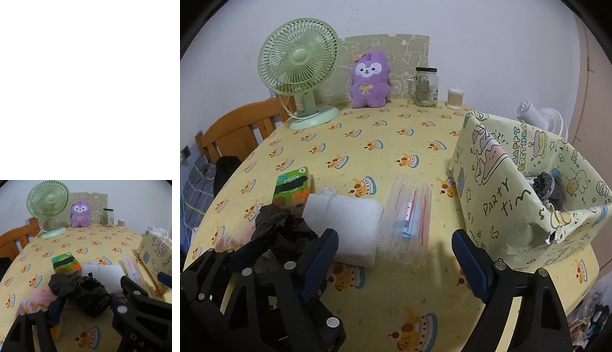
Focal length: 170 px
**Which object, the surface at (x=314, y=230) or the surface at (x=295, y=197), has more distance to the camera?**
The surface at (x=295, y=197), it's more distant.

**Give me the depth of the surface at (x=531, y=177).**
Estimated at 19.8 cm.

**the depth at the folded white cloth at (x=344, y=226)?**
That's 14.7 cm.

**From where the camera is, is the surface at (x=505, y=137) the more distant one compared to the surface at (x=320, y=157)? Write 1 for yes and 0 for no.**
0

